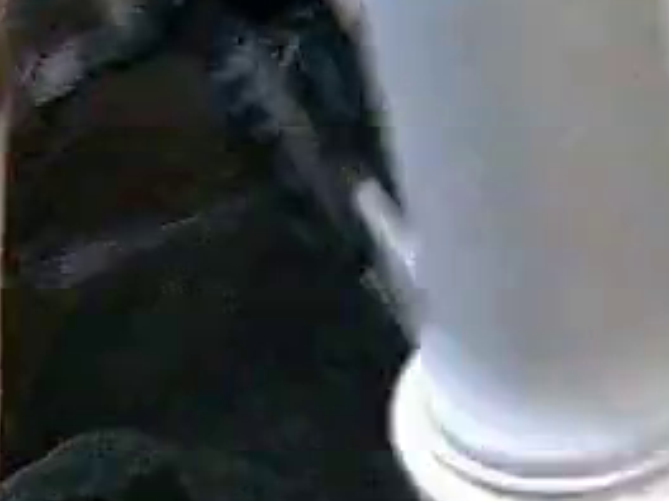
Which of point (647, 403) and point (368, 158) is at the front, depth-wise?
point (647, 403)

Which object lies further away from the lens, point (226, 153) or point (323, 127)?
point (226, 153)

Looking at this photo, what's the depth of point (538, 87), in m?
0.109

